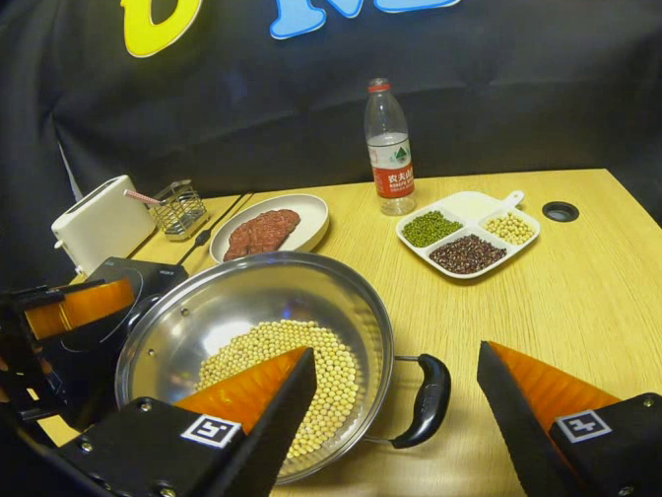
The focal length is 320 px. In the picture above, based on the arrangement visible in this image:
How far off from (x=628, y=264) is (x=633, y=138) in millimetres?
318

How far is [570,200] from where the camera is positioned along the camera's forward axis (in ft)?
1.213

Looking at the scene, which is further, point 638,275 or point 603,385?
point 638,275

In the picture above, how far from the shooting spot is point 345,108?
1.683 ft

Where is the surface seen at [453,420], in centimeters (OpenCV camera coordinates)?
(8.7, 15.8, 20.3)

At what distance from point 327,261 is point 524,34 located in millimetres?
486

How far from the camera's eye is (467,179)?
51.0 cm

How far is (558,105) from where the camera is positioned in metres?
0.367

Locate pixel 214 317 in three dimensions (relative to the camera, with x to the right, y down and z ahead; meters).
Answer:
(-0.136, 0.090, 0.341)

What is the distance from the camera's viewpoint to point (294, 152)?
0.606 metres

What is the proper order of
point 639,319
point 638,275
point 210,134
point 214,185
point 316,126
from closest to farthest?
1. point 639,319
2. point 638,275
3. point 316,126
4. point 210,134
5. point 214,185

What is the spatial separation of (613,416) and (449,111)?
1.725 ft

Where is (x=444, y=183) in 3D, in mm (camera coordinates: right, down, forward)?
(198, -128, 520)

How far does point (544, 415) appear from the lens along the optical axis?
0.071 meters

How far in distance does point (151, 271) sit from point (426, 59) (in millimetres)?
569

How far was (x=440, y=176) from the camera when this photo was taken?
540 mm

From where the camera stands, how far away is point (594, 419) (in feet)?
0.180

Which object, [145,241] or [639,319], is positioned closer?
[639,319]

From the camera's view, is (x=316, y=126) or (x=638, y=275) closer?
(x=638, y=275)

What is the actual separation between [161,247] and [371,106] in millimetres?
520

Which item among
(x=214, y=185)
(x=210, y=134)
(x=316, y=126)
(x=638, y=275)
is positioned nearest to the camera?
(x=638, y=275)

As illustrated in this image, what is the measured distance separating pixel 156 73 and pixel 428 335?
2.615 ft

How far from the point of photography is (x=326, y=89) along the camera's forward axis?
496 mm
